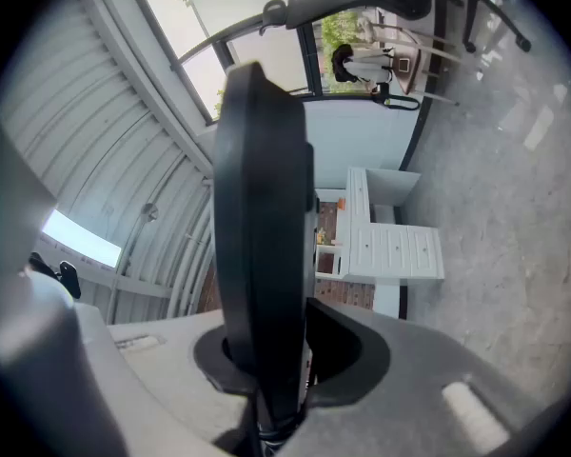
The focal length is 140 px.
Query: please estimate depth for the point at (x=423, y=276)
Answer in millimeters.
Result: The camera is 708 mm from the point at (x=423, y=276).
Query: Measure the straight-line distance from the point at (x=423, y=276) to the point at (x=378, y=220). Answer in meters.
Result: About 0.964 m, straight-line.
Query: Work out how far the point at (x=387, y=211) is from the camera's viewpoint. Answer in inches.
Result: It's about 60.9 in away.
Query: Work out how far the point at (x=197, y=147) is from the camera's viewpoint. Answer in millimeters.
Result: The point at (x=197, y=147) sits about 1831 mm away.
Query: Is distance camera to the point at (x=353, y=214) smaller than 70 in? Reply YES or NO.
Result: YES
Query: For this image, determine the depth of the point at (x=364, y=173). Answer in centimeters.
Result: The point at (x=364, y=173) sits about 115.2 cm away.
